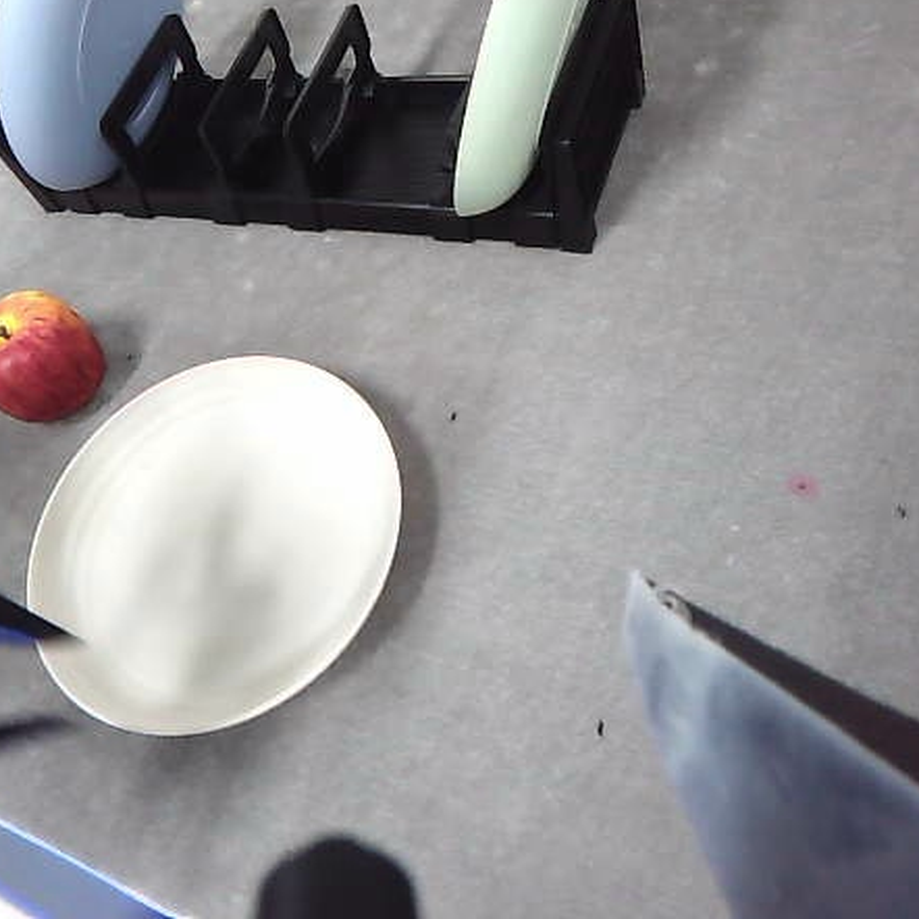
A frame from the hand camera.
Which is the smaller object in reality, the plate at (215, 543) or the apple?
The apple
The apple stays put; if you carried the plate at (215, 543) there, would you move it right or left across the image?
Left
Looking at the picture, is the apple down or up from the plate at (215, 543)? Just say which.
Up
